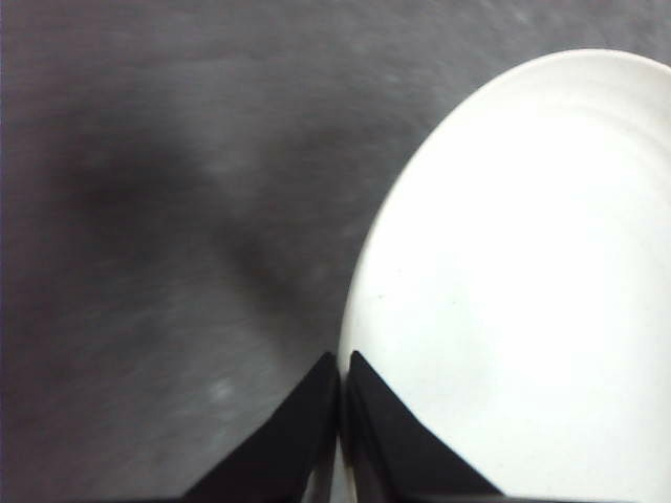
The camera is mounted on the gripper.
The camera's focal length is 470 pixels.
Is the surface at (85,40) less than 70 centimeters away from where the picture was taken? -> yes
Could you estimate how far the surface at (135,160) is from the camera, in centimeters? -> 29.0
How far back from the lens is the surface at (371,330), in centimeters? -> 13.2
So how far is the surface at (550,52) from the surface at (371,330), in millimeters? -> 423
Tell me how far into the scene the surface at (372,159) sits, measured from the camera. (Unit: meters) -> 0.348
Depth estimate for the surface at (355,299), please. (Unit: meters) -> 0.132
